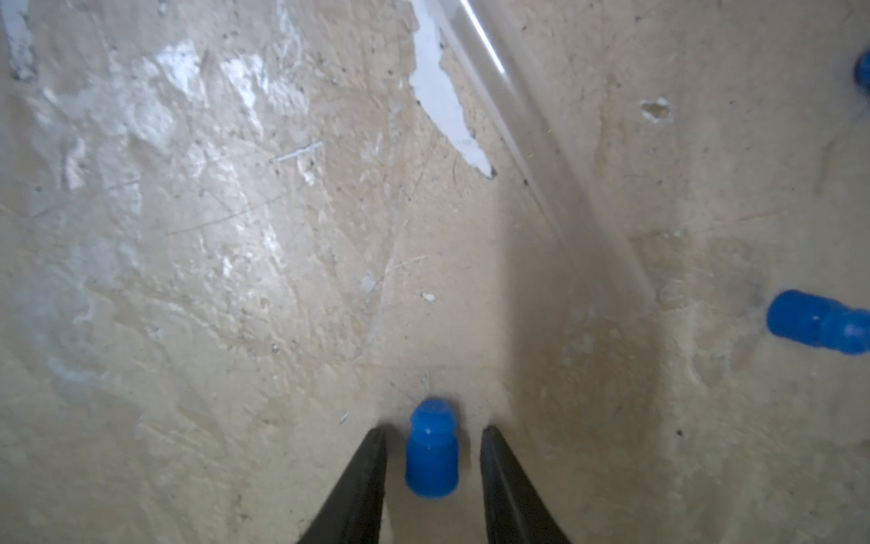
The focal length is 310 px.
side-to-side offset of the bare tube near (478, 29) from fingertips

right: 0.01 meters

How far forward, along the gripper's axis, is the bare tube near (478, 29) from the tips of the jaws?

approx. 0.04 meters

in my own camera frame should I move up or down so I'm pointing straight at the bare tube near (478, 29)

up

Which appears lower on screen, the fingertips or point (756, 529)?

point (756, 529)

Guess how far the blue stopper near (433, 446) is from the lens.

approx. 0.09 meters

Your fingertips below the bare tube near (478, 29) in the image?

yes

